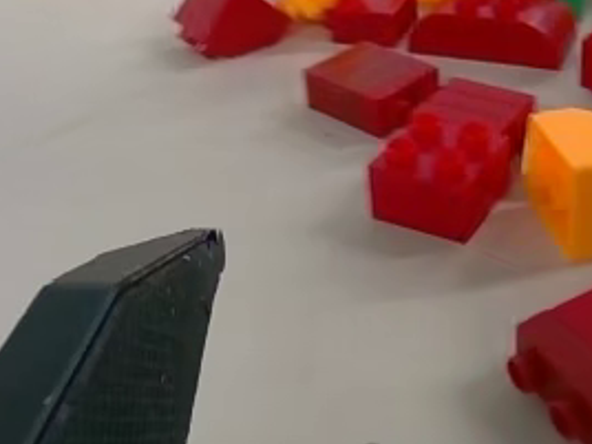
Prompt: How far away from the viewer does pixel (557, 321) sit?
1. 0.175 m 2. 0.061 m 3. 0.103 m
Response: 1.

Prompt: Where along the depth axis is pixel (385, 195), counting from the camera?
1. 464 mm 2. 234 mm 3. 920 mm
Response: 2.

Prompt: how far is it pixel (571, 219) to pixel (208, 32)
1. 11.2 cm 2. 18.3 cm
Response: 2.

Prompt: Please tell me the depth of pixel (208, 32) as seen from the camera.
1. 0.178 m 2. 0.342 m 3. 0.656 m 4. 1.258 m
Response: 2.

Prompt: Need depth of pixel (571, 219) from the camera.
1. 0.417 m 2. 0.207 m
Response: 2.

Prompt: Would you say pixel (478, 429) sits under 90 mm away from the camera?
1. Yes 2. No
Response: 2.

